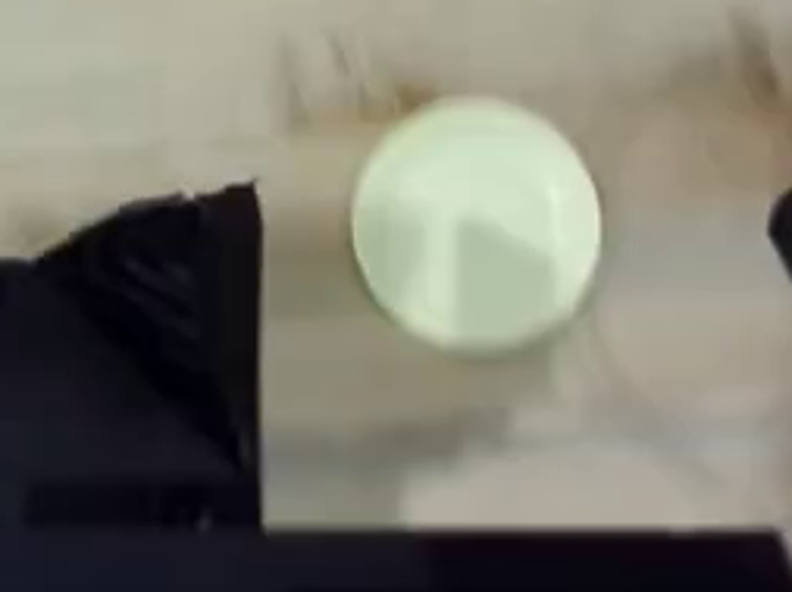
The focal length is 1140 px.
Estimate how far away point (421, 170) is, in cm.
53.1
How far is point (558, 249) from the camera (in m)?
0.53
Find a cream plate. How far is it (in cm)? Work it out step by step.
Pixel: (477, 220)
Edge pixels: (474, 98), (474, 352)
Apparent span = 352 − 98 = 254 px
Actual span ≈ 11.7 cm
Distance = focal length × actual span / apparent span = 1140 × 11.7 / 254 = 52.5 cm
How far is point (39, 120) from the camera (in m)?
0.53
